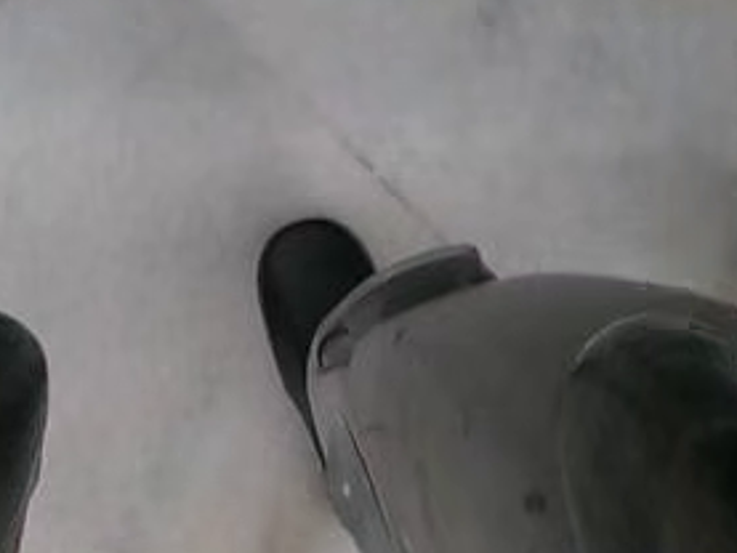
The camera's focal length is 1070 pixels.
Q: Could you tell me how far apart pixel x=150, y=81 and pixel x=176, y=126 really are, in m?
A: Roughly 0.028 meters.
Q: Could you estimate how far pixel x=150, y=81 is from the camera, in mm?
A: Its depth is about 586 millimeters.
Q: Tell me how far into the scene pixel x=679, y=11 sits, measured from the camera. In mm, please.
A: Close to 618 millimeters.
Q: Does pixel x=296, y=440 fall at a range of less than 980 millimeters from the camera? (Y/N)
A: Y
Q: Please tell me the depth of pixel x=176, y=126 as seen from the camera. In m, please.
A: Estimated at 0.590 meters.
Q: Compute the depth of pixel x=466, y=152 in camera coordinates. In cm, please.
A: 61.2 centimeters.
